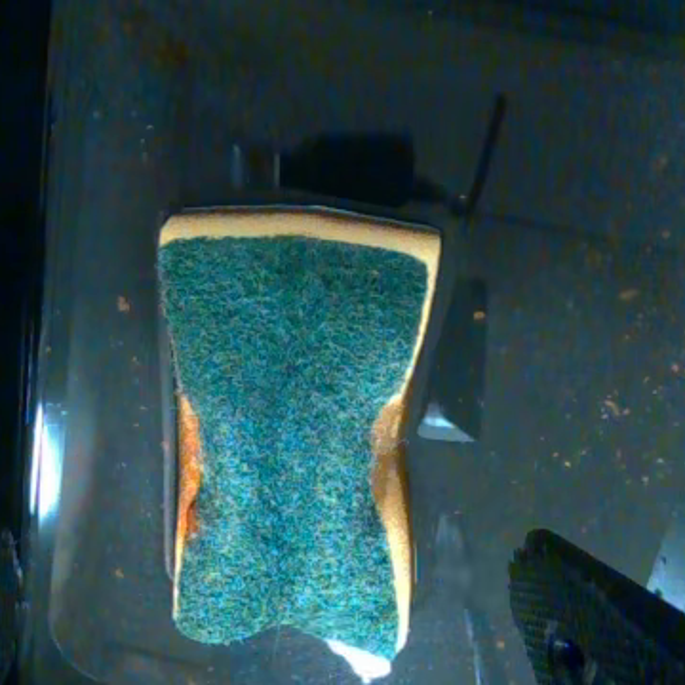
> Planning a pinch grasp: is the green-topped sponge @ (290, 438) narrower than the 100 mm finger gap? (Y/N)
Y
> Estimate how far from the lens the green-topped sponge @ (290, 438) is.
12 cm
